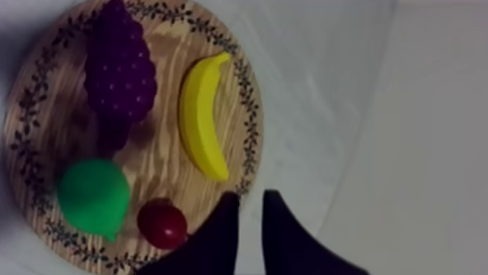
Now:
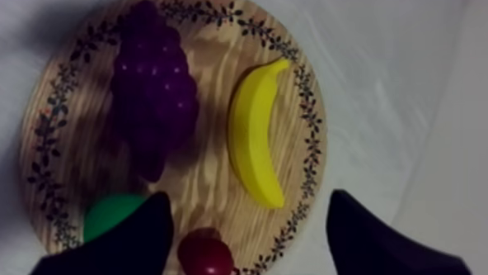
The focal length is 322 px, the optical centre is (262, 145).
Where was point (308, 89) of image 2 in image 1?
[246, 79]
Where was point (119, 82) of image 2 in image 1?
[94, 63]
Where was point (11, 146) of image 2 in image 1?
out of view
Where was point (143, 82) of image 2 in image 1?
[114, 62]
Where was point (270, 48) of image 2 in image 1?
[214, 43]
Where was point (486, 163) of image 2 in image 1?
[416, 148]
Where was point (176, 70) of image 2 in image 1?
[140, 55]
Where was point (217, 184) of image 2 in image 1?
[170, 159]
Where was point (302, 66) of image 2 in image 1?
[240, 59]
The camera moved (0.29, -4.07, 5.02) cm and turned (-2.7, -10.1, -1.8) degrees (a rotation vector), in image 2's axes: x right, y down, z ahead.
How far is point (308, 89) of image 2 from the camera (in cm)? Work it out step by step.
In image 1: (246, 79)
Lens distortion: small
Corrected for the turn = (246, 79) rotated by (2.7, 10.1, 1.8) degrees = (306, 63)
Shift in y = 63 - 89 = -26 px
Pixels from centre = 63 - 145 = -82 px
Depth = (focal length * move down - pixels from centre * move ahead) / shift = (322 * (-4.07) - (-82) * 5.02) / (-26) = (-1310.54 - (-411.64)) / (-26) = -898.9 / (-26) = 34.6 cm
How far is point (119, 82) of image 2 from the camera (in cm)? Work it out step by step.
In image 1: (94, 63)
Lens distortion: too large to triangulate
Estimated depth ≈ 20.0 cm
